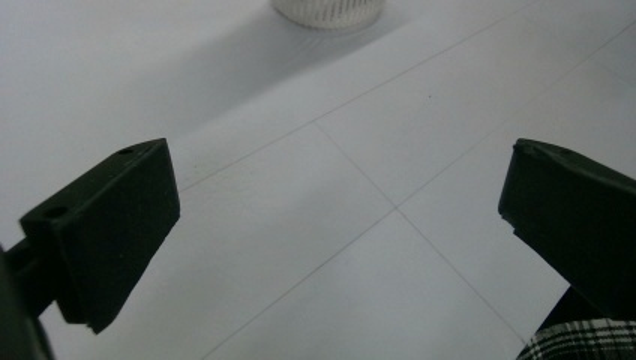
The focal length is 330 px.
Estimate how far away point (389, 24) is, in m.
0.34
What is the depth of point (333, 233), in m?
0.21
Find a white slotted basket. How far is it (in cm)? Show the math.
Position in the image: (317, 17)
Endpoints: (284, 15), (377, 15)
Apparent size = 377 - 284 = 93 px
Physical size ≈ 9.2 cm
Distance from the camera = focal length · physical size / apparent size = 330 · 9.2 / 93 = 32.6 cm
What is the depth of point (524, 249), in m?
0.22
